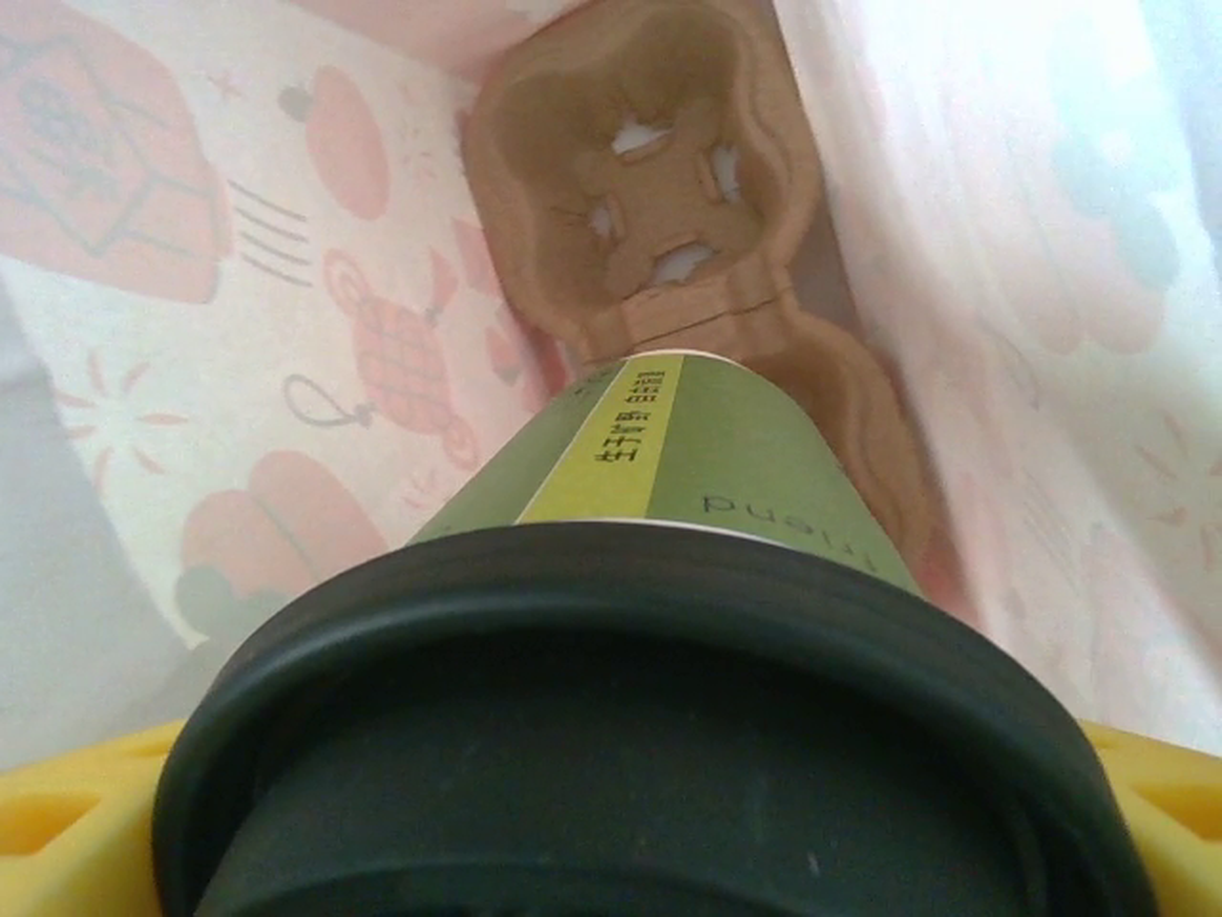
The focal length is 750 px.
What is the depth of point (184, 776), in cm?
6.9
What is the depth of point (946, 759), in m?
0.060
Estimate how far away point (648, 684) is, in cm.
5.5
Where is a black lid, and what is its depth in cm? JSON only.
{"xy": [575, 717], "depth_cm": 5.4}
